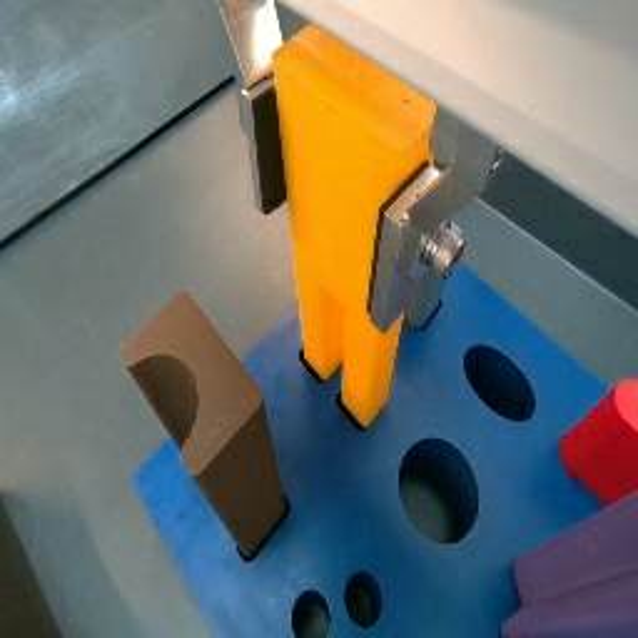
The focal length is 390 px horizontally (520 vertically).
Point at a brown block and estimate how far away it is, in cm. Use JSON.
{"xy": [215, 449], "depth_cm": 11.7}
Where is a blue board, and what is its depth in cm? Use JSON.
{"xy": [295, 554], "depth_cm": 19.7}
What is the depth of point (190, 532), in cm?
20.3
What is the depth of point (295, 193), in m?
0.155
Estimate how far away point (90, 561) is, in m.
0.243
